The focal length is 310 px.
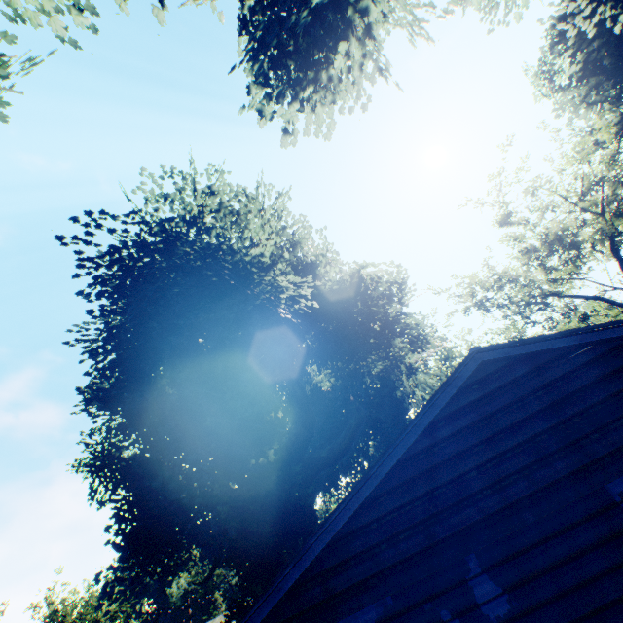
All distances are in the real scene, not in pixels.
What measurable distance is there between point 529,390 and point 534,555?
2.23m

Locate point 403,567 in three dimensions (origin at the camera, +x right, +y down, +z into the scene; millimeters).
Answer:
(1309, 3637, 4434)

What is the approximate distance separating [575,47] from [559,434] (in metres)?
28.3

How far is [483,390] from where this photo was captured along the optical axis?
530 centimetres

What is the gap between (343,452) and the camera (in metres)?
19.8

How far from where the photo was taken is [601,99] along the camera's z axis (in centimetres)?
2400

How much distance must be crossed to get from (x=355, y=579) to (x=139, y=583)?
21.6 m

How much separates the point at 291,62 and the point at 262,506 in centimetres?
1902

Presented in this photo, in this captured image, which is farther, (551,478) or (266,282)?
(266,282)

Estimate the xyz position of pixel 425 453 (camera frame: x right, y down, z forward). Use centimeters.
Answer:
(187, 232, 509)

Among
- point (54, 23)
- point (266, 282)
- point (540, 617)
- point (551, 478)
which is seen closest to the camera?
point (540, 617)

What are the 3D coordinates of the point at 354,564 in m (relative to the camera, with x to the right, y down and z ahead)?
(0.65, 3.76, 4.64)

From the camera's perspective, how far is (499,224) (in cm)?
2589

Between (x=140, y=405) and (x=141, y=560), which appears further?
(x=141, y=560)

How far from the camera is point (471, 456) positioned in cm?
486

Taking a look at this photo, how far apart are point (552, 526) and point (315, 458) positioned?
17.3 metres

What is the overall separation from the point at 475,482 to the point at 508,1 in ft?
34.4

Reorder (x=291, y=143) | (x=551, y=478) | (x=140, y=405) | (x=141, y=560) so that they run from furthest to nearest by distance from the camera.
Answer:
(x=141, y=560) > (x=140, y=405) > (x=291, y=143) > (x=551, y=478)

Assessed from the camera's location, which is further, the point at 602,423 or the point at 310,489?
the point at 310,489

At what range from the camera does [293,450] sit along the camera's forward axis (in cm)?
1870

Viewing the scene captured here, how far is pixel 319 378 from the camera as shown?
24.9m

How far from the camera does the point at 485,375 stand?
5418mm

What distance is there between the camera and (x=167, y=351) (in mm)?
14953
